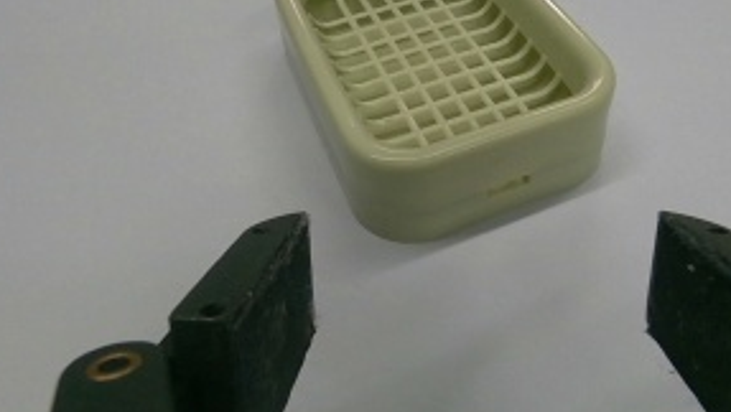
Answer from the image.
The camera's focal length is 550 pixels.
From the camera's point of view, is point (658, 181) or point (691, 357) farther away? point (658, 181)
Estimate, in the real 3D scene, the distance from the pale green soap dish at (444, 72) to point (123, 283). 123 mm
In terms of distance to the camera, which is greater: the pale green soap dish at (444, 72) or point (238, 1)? point (238, 1)
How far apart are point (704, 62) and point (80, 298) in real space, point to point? 232 mm
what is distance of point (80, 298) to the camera 170 mm
